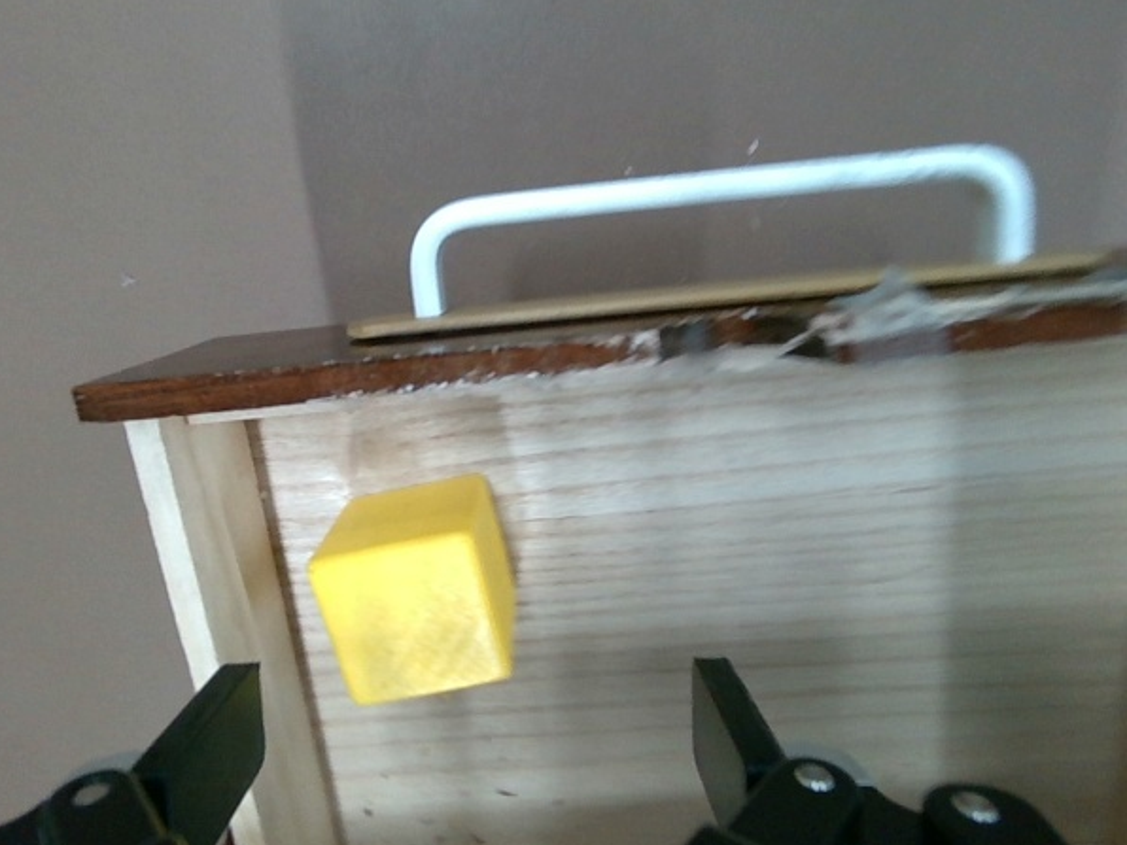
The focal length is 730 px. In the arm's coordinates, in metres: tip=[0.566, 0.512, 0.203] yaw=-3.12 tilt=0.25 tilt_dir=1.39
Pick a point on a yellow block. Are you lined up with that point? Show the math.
Yellow block: pixel (411, 575)
Where the gripper would land: (492, 573)
Offset right in the picture: about -0.021 m
Offset up in the picture: about 0.003 m
Picture right, in the arm's axes = (cos(yaw), sin(yaw)) = (cos(-3.12), sin(-3.12)) = (-1.000, -0.022)
Picture up, in the arm's axes = (-sin(yaw), cos(yaw)) = (0.022, -1.000)
Move = offset right * picture right + offset up * picture up = -0.021 * (-1.000, -0.022) + 0.003 * (0.022, -1.000) = (0.021, -0.003) m
Goal = tip + move = (0.566, 0.512) + (0.021, -0.003) = (0.587, 0.509) m
Distance to move = sqrt(0.021^2 + (-0.003)^2) = 0.021 m
Lined up (within 0.02 m)? 0.021 >= 0.02, so no
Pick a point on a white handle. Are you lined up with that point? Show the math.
White handle: pixel (989, 167)
Where the gripper would land: (492, 573)
Offset right in the picture: about 0.143 m
Offset up in the picture: about 0.103 m
Picture right, in the arm's axes = (cos(yaw), sin(yaw)) = (cos(-3.12), sin(-3.12)) = (-1.000, -0.022)
Picture up, in the arm's axes = (-sin(yaw), cos(yaw)) = (0.022, -1.000)
Move = offset right * picture right + offset up * picture up = 0.143 * (-1.000, -0.022) + 0.103 * (0.022, -1.000) = (-0.141, -0.106) m
Goal = tip + move = (0.566, 0.512) + (-0.141, -0.106) = (0.425, 0.406) m
Distance to move = sqrt((-0.141)^2 + (-0.106)^2) = 0.176 m
Lined up (within 0.02 m)? 0.176 >= 0.02, so no
